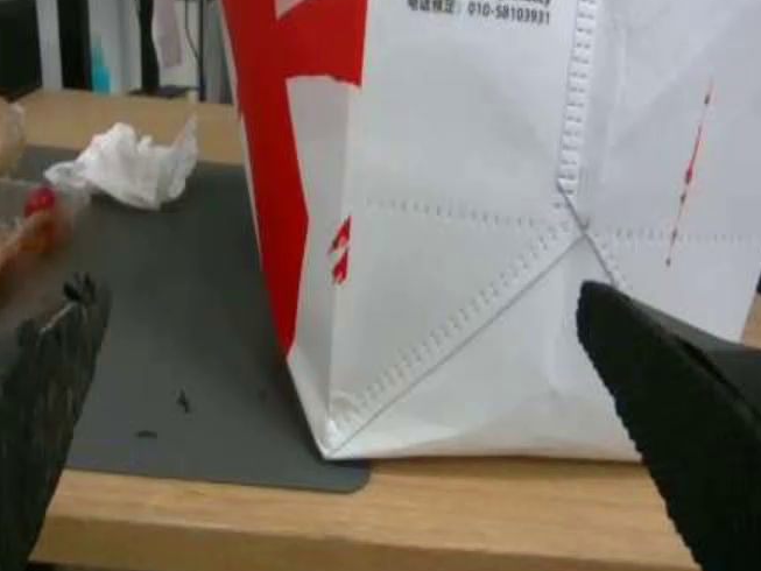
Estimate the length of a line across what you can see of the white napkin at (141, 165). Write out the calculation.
True size: about 13.6 cm
Edge pixels: (45, 173), (196, 161)
Apparent size = sqrt((196 - 45)^2 + (173 - 161)^2) = 151 px
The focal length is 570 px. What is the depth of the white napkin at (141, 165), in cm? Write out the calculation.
Depth = focal length * true size / apparent size = 570 * 13.6 / 151 = 51.3 cm
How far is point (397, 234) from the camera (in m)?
0.25
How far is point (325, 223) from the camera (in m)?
0.26
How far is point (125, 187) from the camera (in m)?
0.49
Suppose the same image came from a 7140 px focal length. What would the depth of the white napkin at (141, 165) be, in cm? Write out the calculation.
Depth = focal length * true size / apparent size = 7140 * 13.6 / 151 = 643.1 cm
